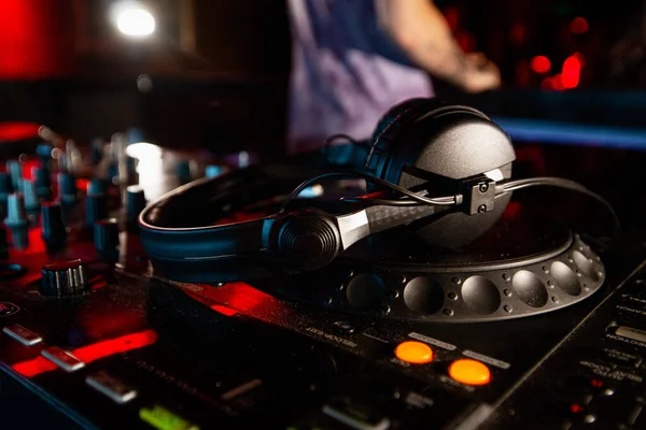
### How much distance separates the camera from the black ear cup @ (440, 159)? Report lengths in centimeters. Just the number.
46.6

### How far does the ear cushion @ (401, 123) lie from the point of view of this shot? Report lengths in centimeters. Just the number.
47.6

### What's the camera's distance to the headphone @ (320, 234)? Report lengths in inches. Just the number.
16.9

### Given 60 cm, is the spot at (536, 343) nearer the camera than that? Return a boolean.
true

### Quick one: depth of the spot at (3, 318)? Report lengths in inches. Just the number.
17.3

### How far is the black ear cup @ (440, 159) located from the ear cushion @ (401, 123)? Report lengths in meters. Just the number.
0.028

